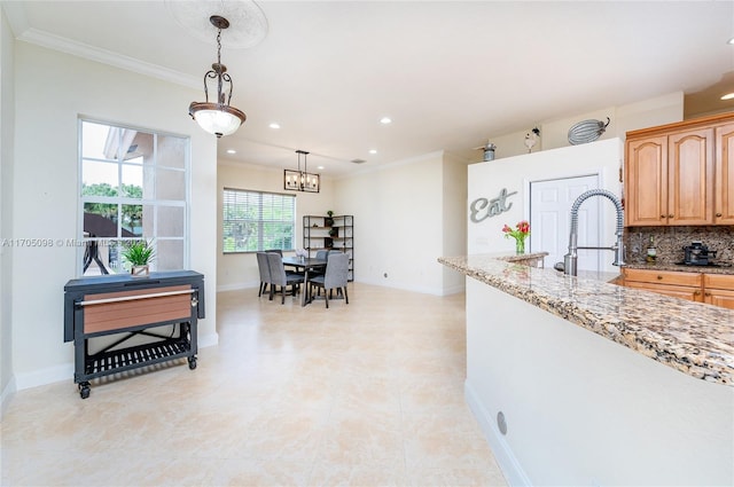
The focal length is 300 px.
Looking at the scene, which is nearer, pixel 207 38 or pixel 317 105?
pixel 207 38

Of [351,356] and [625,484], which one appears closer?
[625,484]

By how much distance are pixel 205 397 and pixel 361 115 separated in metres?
3.57

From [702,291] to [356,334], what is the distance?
3381 mm

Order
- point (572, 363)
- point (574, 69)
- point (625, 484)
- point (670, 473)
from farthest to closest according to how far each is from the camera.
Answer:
point (574, 69) > point (572, 363) > point (625, 484) > point (670, 473)

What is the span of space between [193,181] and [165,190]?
0.96ft

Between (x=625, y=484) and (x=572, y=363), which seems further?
(x=572, y=363)

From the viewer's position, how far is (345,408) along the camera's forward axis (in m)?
2.11

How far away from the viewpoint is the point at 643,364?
71cm

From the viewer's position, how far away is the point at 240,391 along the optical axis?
7.66 ft

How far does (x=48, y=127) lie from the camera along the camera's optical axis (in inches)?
96.7

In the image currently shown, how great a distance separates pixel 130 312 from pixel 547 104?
4.91 m

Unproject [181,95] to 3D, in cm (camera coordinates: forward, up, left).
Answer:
(307, 153, 192)

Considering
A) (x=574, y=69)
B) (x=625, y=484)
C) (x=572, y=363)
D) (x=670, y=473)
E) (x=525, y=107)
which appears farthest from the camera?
(x=525, y=107)

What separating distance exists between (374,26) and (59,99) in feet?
8.87

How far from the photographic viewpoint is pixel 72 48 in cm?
252

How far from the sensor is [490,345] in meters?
1.82

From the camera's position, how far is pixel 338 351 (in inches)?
123

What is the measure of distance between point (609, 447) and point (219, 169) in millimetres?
7195

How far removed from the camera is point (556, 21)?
224 centimetres

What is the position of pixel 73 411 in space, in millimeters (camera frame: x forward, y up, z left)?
(2068, -1176, 2044)

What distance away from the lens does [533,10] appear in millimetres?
2133

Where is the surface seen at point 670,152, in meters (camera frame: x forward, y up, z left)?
(3.04, 0.93, -3.11)
